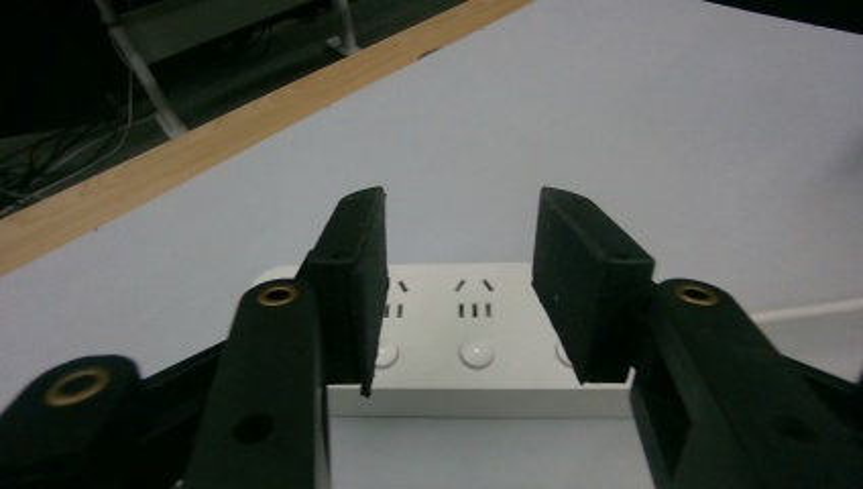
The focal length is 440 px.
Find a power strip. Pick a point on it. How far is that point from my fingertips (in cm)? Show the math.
Where the fingertips would meet: at (451, 225), depth: about 10.8 cm
Power strip: at (471, 357), depth: about 19.3 cm
Ahead = object depth - fingertip depth = 19.3 - 10.8 = 8.5 cm
Right of the fingertips: about 1.3 cm
Down from the fingertips: about 5.4 cm
Total distance = sqrt(ahead^2 + right^2 + down^2) = sqrt(8.5^2 + 1.3^2 + 5.4^2) = 10.2 cm
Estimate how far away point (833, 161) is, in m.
0.302
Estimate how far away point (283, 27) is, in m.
2.166
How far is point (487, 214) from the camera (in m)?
0.293
